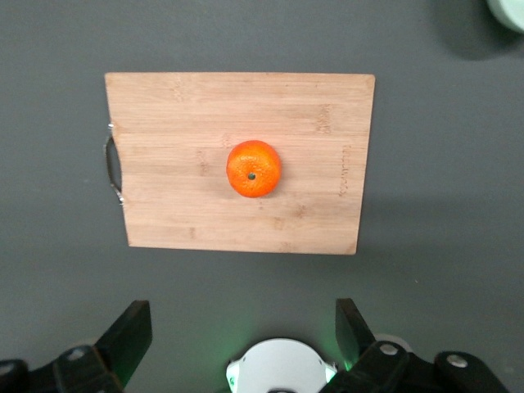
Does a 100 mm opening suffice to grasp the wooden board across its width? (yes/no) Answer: no
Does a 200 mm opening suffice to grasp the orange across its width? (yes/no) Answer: yes
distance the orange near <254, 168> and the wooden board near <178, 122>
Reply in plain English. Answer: Straight line: 124 mm.
